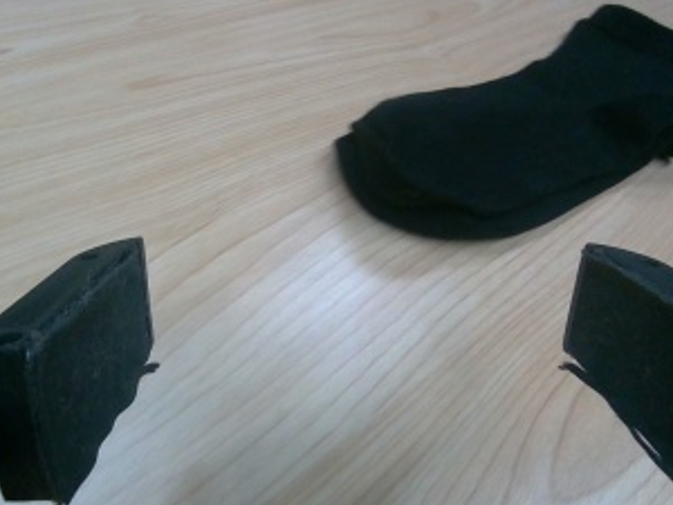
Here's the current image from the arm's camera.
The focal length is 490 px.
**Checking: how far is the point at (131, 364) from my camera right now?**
8.9 centimeters

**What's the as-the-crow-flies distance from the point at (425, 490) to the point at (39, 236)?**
14.1 centimeters

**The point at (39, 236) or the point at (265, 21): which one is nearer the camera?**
The point at (39, 236)

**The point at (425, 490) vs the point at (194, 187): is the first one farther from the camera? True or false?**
False

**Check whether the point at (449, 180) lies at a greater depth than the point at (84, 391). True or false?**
True

